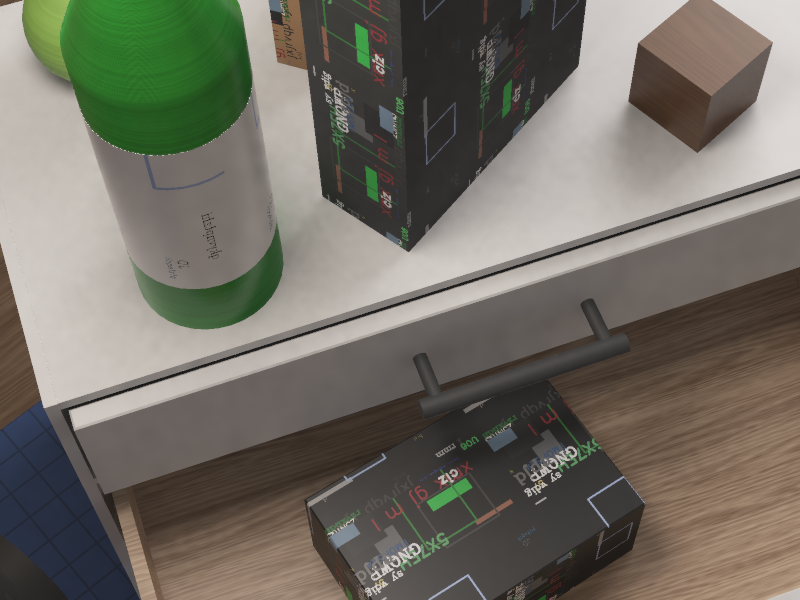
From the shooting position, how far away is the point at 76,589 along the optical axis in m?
1.196

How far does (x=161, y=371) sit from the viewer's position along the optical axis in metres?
0.766

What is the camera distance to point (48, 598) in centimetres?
104.4

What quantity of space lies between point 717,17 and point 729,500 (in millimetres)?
291

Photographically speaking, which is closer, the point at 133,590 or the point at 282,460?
the point at 282,460

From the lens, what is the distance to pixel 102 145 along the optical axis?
2.159 feet

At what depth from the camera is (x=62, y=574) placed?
47.35 inches

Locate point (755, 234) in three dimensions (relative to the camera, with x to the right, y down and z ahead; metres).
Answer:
(0.194, -0.036, 0.837)

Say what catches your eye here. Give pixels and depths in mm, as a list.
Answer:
- box [479,507]: 842 mm

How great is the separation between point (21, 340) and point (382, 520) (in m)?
1.533

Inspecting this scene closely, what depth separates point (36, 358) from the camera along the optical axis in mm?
770

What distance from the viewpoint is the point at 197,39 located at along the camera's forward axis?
0.610 metres

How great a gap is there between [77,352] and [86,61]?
202 mm

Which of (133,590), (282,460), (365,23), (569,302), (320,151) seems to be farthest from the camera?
(133,590)

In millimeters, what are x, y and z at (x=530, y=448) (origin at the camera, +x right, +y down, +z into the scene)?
(73, 83, 859)

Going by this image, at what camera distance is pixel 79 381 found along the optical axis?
76.3cm

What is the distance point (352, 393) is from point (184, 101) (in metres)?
0.254

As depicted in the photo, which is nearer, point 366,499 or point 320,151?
point 320,151
